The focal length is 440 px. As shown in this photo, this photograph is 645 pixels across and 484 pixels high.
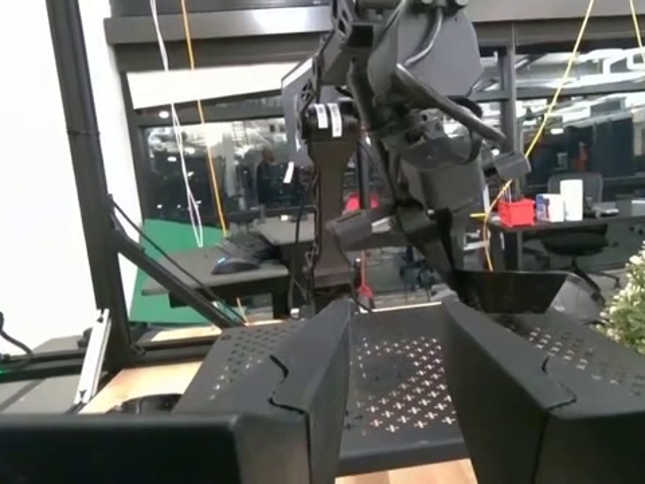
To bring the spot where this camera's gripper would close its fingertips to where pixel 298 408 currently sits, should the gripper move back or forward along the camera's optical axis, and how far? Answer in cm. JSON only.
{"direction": "back", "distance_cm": 4.9}

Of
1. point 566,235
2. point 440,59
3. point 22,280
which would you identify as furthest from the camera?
point 566,235

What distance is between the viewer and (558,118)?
3554 millimetres

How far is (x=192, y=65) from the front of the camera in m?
3.579

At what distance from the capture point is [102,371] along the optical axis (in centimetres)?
75.7

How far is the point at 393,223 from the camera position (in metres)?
0.368

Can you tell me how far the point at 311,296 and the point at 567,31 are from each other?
3904 millimetres

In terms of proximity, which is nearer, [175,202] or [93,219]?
[93,219]

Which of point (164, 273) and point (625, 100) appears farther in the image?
point (625, 100)

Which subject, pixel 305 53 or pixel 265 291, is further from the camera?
pixel 305 53

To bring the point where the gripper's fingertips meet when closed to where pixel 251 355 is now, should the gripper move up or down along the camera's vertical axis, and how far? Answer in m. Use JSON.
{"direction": "down", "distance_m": 0.073}

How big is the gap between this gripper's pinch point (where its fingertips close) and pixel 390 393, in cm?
18.7

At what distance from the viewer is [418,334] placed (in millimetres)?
378

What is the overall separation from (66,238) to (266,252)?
212.0cm

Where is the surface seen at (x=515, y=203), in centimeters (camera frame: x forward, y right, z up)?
(280.4, 128.4, 25.5)

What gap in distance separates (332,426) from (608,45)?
4.487 metres

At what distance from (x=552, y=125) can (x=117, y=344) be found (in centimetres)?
380.6

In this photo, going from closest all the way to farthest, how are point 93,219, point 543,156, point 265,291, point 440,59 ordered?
point 440,59, point 93,219, point 265,291, point 543,156

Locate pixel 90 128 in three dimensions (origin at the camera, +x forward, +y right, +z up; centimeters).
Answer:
(72.2, -36.5, 18.0)

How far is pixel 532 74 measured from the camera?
3.531 m

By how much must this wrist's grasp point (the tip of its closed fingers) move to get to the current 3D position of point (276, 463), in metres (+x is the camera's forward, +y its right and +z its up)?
(-0.062, -0.025, -0.004)

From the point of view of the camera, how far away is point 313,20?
350.0 centimetres

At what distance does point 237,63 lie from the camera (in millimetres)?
3568

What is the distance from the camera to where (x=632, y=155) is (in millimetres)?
3528

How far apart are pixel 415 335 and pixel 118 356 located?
1.947 ft

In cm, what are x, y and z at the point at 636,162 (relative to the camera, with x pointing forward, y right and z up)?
(352.7, 270.5, 69.1)

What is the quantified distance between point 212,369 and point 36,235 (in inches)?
110.24
